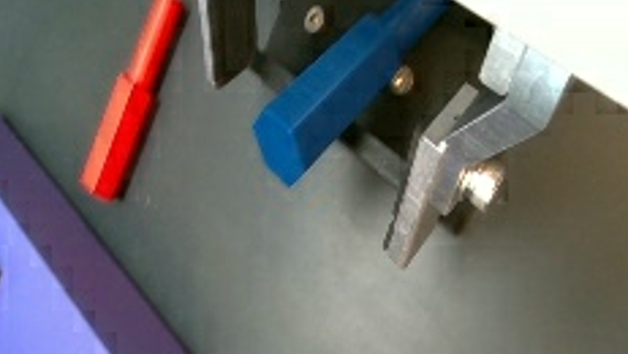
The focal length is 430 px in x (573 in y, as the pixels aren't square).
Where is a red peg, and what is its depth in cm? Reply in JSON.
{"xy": [118, 142], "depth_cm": 25.3}
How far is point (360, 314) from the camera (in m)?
0.206
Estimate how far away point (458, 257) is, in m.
0.190
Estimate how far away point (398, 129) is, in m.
0.196
